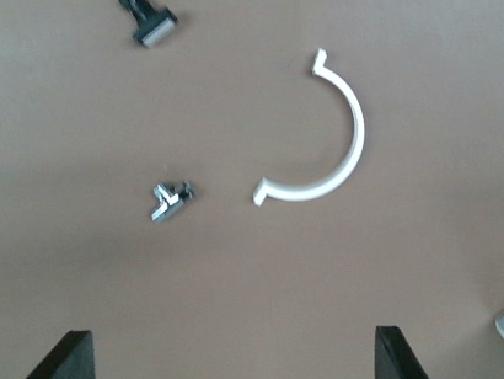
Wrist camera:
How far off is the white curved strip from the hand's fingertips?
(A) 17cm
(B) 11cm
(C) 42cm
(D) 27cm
(C)
